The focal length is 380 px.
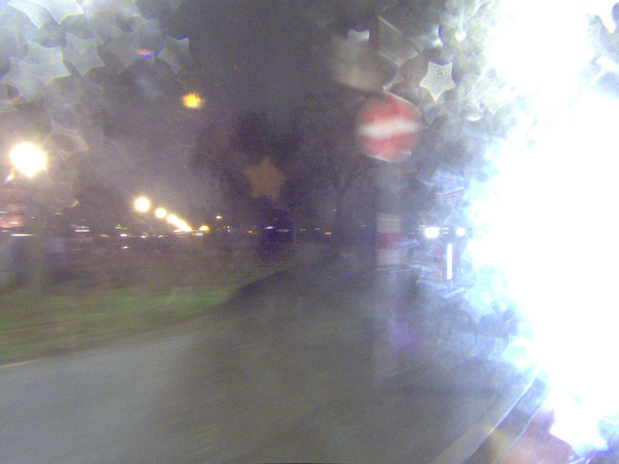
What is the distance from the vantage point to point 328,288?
994cm

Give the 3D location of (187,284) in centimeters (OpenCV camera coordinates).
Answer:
(-314, 131, 987)

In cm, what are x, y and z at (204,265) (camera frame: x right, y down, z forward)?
(-412, 124, 1499)

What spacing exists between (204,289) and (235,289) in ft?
2.82

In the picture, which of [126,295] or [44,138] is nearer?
[126,295]

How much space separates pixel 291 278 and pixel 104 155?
605cm

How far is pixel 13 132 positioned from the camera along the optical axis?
7.92 metres

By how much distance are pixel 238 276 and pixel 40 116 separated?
6311mm

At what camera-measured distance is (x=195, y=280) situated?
1047cm

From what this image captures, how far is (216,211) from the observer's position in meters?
29.7

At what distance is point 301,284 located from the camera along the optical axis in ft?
34.6

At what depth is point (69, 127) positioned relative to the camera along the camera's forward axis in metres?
8.60

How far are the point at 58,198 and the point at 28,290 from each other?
239ft

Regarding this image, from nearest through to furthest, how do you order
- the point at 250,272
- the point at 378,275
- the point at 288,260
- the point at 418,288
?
the point at 418,288
the point at 250,272
the point at 378,275
the point at 288,260

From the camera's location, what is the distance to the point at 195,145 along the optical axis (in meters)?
28.1

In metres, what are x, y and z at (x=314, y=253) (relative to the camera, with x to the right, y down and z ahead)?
(0.29, 1.22, 22.34)

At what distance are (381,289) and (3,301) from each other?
325 inches

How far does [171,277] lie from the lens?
1128 centimetres

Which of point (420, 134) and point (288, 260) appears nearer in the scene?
point (420, 134)

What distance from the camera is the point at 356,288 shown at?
10142mm

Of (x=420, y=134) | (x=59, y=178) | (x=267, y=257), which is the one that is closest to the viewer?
(x=420, y=134)

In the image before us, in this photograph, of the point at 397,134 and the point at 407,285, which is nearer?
the point at 397,134

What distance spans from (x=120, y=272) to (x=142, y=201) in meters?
30.1
